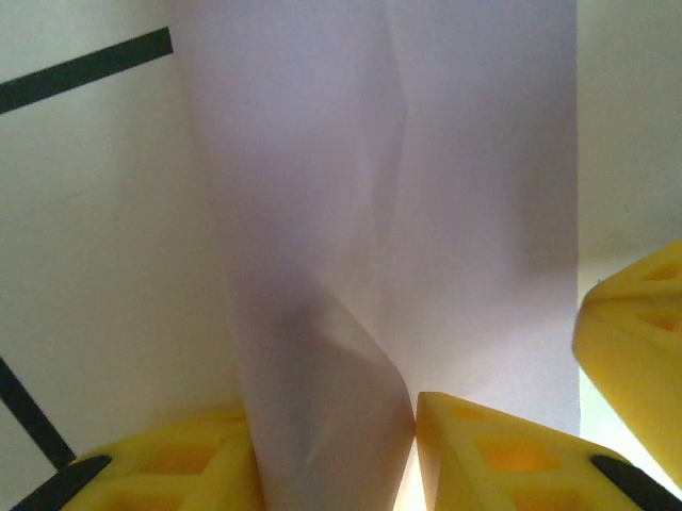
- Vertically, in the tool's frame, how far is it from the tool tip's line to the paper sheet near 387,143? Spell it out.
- Up: six centimetres
